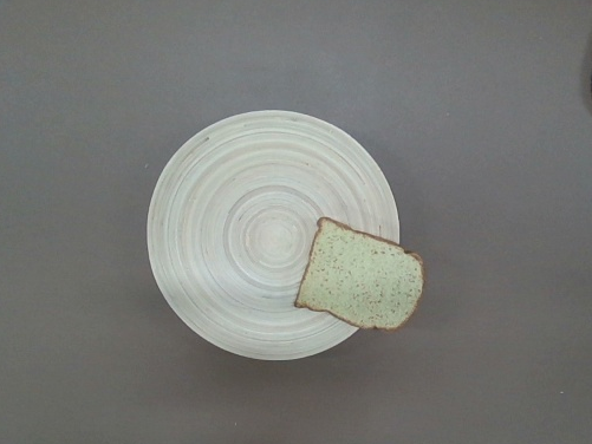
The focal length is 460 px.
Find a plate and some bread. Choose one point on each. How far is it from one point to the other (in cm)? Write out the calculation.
Plate: at (242, 196), depth ≈ 56.4 cm
Bread: at (363, 279), depth ≈ 55.1 cm
Gap in the image plane ≈ 17.9 cm
Depth gap = 56.4 − 55.1 = 1.3 cm
Distance = √(gap in the image plane² + depth gap²) = √(17.9² + 1.3²) = 17.9 cm
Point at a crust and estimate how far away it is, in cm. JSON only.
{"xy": [363, 233], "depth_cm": 54.8}
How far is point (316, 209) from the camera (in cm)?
57.0
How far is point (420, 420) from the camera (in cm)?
65.2
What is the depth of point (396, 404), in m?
0.646
